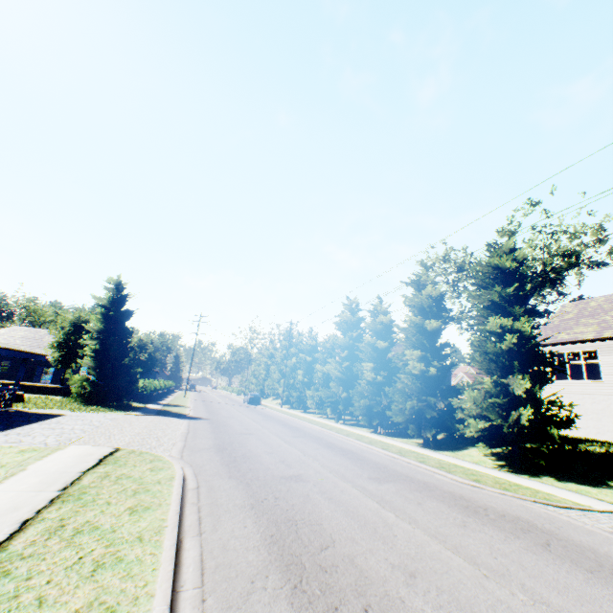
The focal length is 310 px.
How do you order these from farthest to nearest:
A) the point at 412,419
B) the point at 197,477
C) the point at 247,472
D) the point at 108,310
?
the point at 108,310 → the point at 412,419 → the point at 247,472 → the point at 197,477

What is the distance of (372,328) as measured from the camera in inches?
984

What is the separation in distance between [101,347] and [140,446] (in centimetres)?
1719

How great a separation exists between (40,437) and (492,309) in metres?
19.3

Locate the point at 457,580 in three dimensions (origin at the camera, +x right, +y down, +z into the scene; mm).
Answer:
(2123, 3861, 4312)

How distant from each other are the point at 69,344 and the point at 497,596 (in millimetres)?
33959

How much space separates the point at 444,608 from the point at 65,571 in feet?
14.7

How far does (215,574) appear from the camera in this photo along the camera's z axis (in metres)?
3.94

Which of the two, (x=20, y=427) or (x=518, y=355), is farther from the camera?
(x=518, y=355)

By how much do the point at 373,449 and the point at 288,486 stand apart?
8.53 metres

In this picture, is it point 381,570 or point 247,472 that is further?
point 247,472

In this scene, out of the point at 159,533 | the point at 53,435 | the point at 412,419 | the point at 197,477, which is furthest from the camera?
the point at 412,419

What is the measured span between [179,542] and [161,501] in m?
1.42

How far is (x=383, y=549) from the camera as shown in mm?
5016

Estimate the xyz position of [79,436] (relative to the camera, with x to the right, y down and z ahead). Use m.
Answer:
(-8.27, 4.74, 11.20)

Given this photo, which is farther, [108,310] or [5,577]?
[108,310]

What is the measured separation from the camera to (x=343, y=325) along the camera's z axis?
30391 millimetres

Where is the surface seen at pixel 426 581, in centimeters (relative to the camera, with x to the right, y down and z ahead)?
(165, 379, 421)

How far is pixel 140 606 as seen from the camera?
10.1 feet

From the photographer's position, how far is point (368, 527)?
5.81 meters

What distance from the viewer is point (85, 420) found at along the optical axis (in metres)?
15.0

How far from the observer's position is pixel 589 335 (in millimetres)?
19906

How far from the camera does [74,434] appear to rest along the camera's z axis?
450 inches
